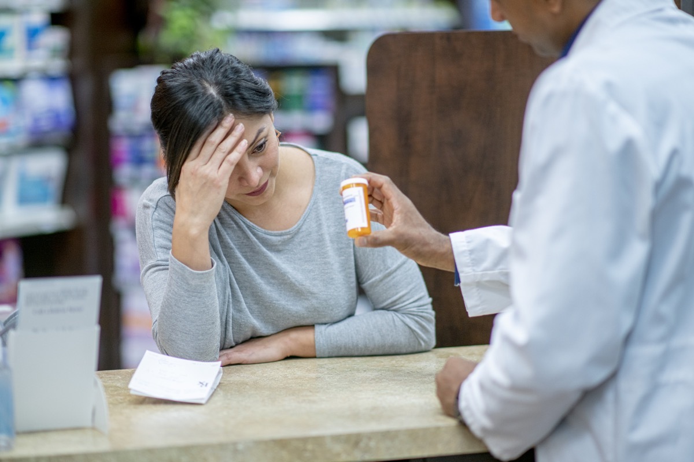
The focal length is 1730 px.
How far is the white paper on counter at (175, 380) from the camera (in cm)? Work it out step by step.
Opposite edges: (134, 371), (218, 384)
Physical size ≈ 11.4 cm
Size in the image = √((218 − 134)² + (384 − 371)²) = 85 px
Depth = focal length × physical size ÷ size in the image = 1730 × 11.4 ÷ 85 = 232.0 cm
